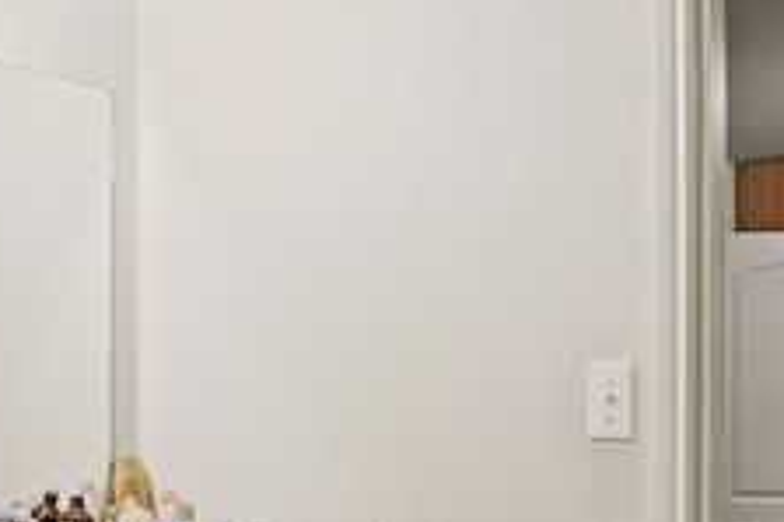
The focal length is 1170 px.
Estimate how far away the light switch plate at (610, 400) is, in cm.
188.6
